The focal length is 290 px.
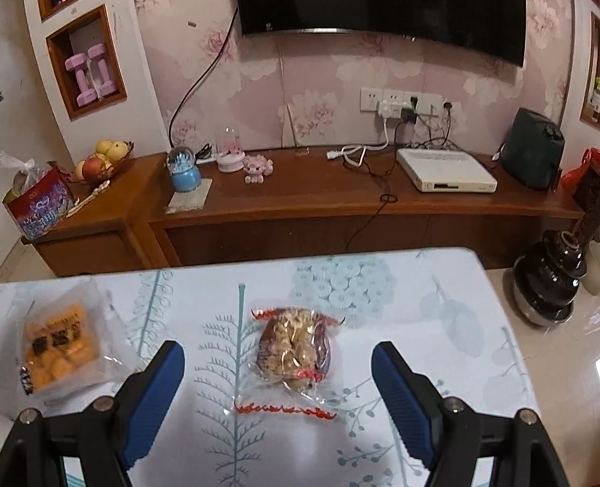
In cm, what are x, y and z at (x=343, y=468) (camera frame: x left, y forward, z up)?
(-2.9, 13.2, -13.1)

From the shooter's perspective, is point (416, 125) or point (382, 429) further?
point (416, 125)

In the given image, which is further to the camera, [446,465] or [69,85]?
[69,85]

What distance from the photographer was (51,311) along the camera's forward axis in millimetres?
177

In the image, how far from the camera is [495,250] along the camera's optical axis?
0.966m

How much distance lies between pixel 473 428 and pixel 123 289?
11.27 inches

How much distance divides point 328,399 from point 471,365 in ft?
0.360

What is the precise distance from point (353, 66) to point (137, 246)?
0.925 meters

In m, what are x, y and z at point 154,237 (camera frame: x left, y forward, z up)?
(0.455, 0.828, 0.025)

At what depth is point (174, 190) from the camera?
3.058 feet

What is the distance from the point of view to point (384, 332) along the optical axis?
0.659ft

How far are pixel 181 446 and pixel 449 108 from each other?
1.272 meters

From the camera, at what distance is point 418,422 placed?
67 millimetres

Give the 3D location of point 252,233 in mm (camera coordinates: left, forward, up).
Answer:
(143, 872, 32)

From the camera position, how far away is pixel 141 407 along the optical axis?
65mm

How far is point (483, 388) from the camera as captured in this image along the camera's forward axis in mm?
158

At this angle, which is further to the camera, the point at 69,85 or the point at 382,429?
the point at 69,85

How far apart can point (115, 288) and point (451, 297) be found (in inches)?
12.22

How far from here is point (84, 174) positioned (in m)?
0.719

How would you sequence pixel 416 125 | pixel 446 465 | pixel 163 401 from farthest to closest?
pixel 416 125
pixel 163 401
pixel 446 465

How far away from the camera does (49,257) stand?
2.358ft

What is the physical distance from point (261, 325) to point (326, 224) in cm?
66.6

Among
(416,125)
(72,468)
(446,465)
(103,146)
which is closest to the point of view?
(446,465)
